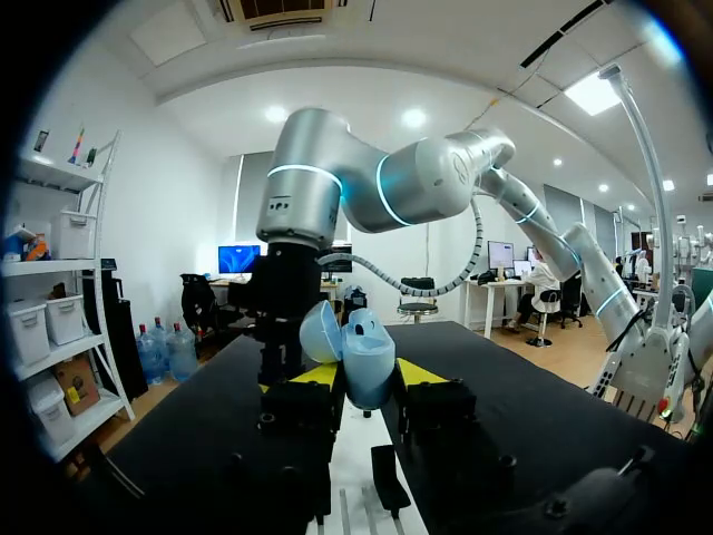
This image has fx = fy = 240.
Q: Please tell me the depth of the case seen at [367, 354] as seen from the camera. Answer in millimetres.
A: About 101 mm
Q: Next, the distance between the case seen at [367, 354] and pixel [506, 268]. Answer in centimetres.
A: About 311.5 cm
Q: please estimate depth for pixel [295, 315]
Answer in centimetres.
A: About 23.2 cm
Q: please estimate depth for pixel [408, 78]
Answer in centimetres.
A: About 140.7 cm
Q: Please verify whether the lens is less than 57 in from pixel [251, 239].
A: Nope
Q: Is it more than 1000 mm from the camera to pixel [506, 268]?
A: Yep
